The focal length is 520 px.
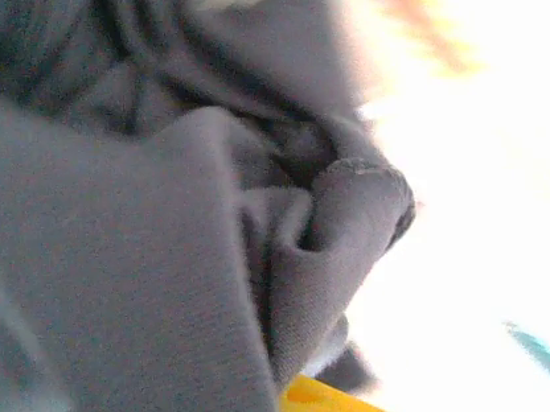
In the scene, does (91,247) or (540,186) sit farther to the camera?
(540,186)

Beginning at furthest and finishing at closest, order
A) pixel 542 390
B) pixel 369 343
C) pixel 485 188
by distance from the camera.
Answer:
1. pixel 542 390
2. pixel 369 343
3. pixel 485 188

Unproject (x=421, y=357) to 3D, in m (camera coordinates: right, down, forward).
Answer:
(0.086, 0.089, 0.310)

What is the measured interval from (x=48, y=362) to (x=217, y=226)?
1.11 inches

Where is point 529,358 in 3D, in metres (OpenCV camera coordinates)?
(0.173, 0.104, 0.360)

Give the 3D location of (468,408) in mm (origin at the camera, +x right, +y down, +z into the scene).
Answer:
(118, 124, 322)

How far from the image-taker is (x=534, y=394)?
1.157 feet

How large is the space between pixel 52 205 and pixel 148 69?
8.7 centimetres

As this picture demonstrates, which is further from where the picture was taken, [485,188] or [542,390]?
[542,390]

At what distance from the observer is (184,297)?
6.6 centimetres

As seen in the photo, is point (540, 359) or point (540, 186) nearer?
point (540, 186)

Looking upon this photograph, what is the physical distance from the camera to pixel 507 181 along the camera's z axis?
0.827ft

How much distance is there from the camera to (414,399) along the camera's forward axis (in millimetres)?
304

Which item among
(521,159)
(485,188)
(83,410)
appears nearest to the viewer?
(83,410)

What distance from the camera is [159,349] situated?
2.46 inches

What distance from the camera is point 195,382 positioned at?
61 millimetres

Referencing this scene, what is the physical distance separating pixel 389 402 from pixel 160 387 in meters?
0.26

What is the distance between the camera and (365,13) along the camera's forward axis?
21.0 cm

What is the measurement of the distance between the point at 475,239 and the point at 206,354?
0.885 feet

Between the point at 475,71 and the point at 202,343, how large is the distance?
7.35 inches

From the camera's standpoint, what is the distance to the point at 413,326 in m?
0.31

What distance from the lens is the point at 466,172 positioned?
0.26m
